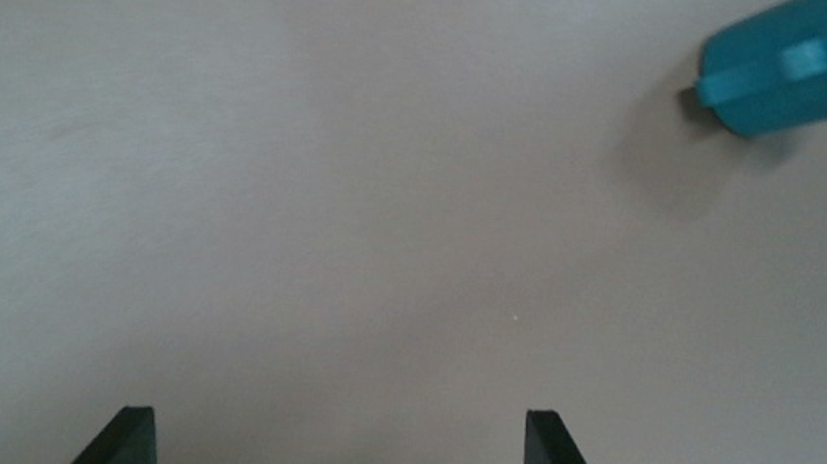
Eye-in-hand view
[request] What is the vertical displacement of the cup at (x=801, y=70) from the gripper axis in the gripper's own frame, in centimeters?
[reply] Looks like 10.9 cm up.
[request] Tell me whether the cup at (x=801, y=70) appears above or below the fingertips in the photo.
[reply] The cup at (x=801, y=70) appears above the fingertips in the photo.
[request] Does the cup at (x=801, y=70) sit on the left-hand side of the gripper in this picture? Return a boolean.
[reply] False
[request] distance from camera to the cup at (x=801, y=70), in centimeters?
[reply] About 33.5 cm from the camera.
